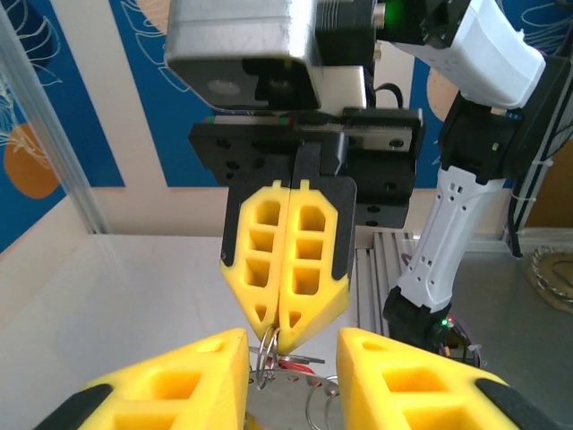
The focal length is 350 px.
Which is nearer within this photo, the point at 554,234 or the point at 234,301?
the point at 234,301

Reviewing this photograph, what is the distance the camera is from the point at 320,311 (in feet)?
0.421

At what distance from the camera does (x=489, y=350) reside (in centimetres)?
58.4

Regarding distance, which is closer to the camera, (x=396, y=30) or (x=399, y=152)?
(x=399, y=152)

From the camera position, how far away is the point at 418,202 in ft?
2.568

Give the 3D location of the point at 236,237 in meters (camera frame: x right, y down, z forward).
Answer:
(-0.020, 0.009, 0.140)

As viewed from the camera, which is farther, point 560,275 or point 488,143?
point 560,275

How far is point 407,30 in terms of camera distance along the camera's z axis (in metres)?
0.217

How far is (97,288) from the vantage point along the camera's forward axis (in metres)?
0.774

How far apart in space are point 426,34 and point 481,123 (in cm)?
19.9

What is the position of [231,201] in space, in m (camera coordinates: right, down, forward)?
(-0.023, -0.005, 0.145)

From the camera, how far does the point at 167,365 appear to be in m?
0.073

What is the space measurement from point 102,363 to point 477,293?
2.334 ft

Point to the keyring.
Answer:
(265, 354)

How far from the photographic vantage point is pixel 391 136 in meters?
0.148

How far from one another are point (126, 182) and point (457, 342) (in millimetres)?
792

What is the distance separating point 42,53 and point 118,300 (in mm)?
522

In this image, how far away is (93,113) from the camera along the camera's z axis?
76.2 centimetres
